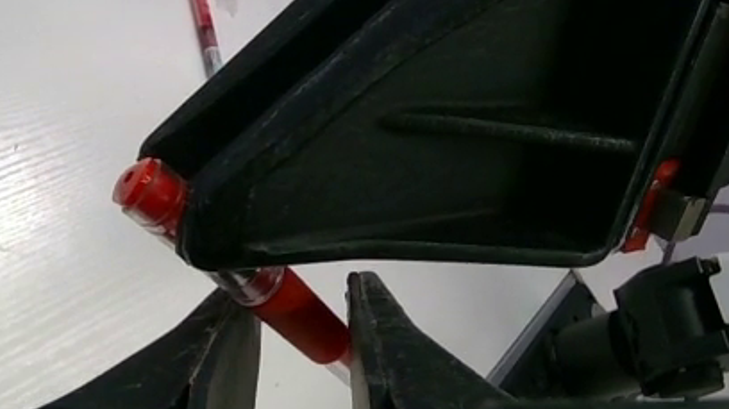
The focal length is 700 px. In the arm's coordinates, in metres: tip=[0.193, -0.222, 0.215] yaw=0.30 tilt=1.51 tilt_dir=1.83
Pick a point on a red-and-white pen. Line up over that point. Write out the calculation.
Red-and-white pen: at (204, 18)
Where the gripper would land: (302, 283)
Offset right in the picture ≈ 0.047 m, ignoring height (the point only appears left of the landing spot because of the viewpoint)
Offset up in the picture ≈ 0.298 m
Picture right, in the arm's axes = (cos(yaw), sin(yaw)) = (cos(0.30), sin(0.30)) = (0.955, 0.296)
Picture up, in the arm's axes = (-sin(yaw), cos(yaw)) = (-0.296, 0.955)
Move = offset right × picture right + offset up × picture up = 0.047 × (0.955, 0.296) + 0.298 × (-0.296, 0.955) = (-0.043, 0.299) m
New position = tip + move = (0.193, -0.222) + (-0.043, 0.299) = (0.150, 0.077) m
Distance to move = √((-0.043)² + 0.299²) = 0.302 m
Lined up to begin with (within 0.02 m)? 0.302 ≥ 0.02, so no
